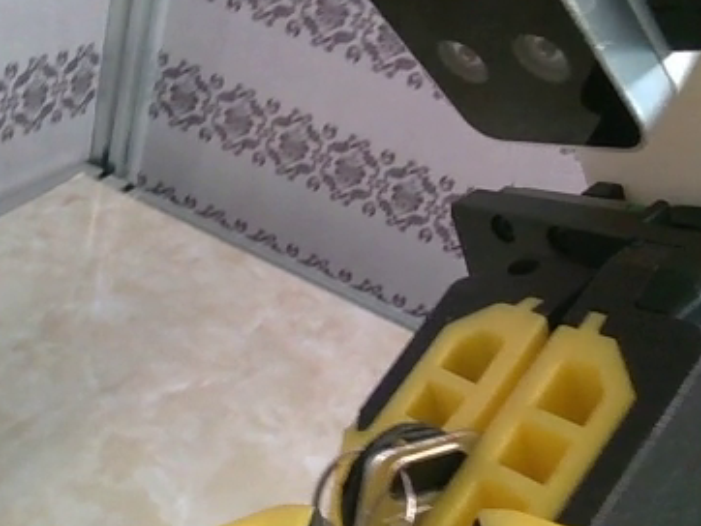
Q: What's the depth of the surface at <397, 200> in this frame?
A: 71.5 centimeters
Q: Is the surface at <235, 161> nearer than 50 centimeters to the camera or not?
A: no
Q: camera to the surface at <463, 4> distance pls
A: 11.4 centimeters
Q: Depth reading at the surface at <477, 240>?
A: 17.0 centimeters
